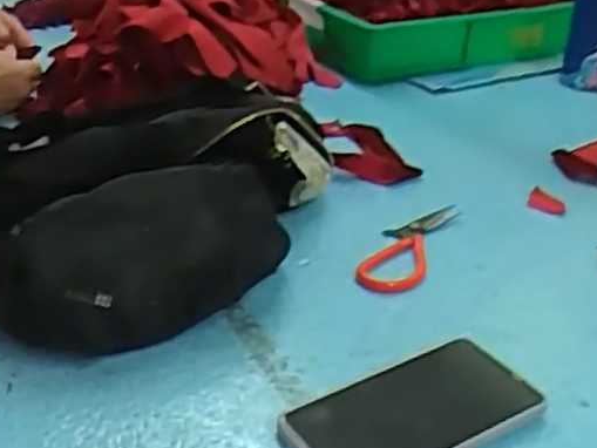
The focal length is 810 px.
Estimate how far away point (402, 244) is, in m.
0.710
